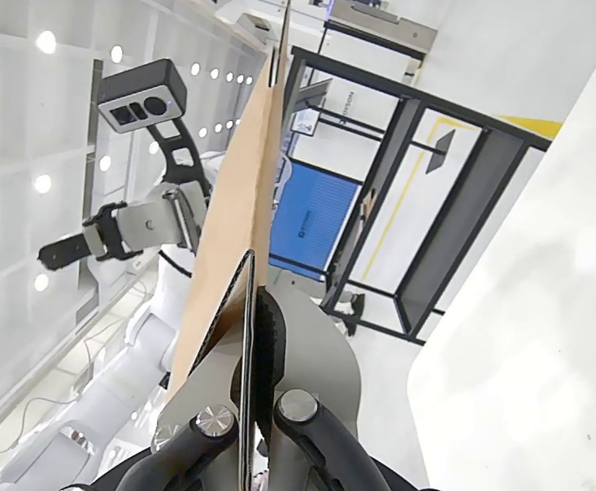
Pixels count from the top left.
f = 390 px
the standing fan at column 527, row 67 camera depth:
Not in frame
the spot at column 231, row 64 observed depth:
6464 millimeters
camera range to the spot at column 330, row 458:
72 millimeters
